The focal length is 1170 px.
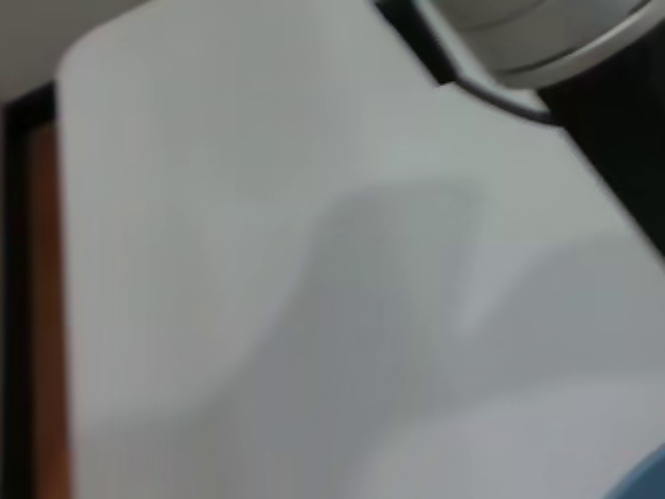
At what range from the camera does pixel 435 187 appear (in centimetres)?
49.8

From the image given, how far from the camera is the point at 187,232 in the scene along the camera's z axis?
55.2cm

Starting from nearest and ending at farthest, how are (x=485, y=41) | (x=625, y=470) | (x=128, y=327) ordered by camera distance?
(x=485, y=41), (x=625, y=470), (x=128, y=327)

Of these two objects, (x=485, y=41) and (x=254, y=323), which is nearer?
(x=485, y=41)

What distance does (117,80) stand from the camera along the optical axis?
65.6cm

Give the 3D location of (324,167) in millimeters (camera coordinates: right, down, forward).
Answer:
(-4, -37, 537)

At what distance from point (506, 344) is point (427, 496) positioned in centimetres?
6.3

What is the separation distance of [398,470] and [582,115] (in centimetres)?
21.4

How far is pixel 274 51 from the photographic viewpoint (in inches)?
24.00

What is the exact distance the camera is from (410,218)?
49.4 centimetres

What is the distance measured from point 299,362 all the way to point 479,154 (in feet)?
0.38

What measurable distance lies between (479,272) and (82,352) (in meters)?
0.19

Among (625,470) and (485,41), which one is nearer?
(485,41)

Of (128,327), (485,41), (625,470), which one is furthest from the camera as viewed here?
(128,327)

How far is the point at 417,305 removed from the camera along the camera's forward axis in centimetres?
46.3

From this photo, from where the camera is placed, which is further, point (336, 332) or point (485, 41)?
point (336, 332)

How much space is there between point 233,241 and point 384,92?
0.10 m

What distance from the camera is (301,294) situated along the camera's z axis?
49.6cm

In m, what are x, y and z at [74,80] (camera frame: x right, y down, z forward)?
(-0.144, -0.095, 0.676)

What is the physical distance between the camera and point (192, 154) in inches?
23.11

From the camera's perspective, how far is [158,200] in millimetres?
576

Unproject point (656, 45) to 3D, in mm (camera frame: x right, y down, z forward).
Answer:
(63, -39, 221)

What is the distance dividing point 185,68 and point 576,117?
1.383 ft
